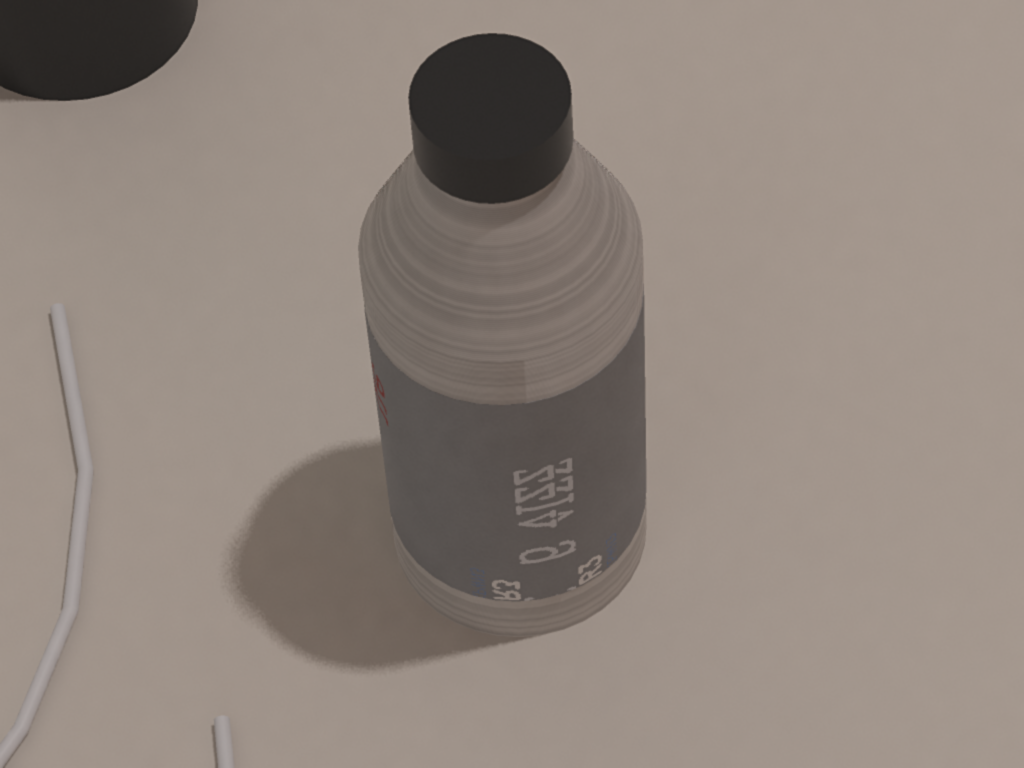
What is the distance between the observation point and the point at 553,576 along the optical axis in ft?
2.330

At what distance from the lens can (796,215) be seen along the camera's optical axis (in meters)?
0.790

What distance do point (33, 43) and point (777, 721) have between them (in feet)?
0.796

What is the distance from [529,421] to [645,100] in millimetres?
170

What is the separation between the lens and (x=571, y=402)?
66.1 cm

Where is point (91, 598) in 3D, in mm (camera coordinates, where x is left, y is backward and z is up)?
(91, -738, -47)

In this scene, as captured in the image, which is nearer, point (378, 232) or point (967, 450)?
point (378, 232)

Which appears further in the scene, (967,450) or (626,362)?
(967,450)

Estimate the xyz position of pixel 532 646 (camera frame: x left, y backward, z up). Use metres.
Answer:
(-0.004, -0.727, -0.056)

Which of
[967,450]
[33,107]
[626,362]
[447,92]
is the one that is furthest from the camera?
[33,107]

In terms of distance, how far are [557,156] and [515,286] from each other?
2.8 centimetres

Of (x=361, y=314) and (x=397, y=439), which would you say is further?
(x=361, y=314)

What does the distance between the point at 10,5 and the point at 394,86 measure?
9.4 centimetres

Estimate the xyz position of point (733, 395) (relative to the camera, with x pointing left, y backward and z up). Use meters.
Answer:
(-0.050, -0.762, -0.003)

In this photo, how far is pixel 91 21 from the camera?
79.6 cm

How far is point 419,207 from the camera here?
2.088ft

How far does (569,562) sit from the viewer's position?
708mm

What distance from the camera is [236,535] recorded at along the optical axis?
29.37 inches

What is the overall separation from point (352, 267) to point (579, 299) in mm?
153

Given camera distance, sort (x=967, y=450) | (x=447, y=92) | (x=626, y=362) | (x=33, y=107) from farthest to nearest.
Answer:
(x=33, y=107) → (x=967, y=450) → (x=626, y=362) → (x=447, y=92)

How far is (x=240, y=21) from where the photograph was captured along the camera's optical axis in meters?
0.830

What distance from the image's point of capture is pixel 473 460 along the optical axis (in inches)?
26.51
